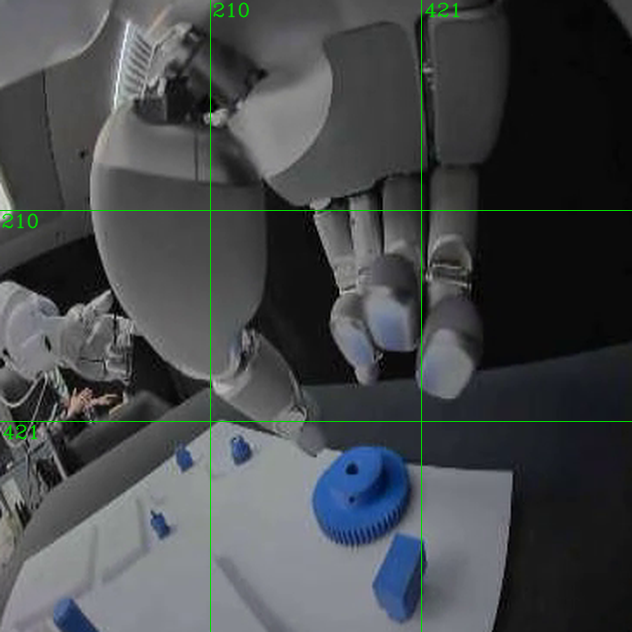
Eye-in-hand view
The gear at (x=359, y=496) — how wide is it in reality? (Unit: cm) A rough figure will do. 6
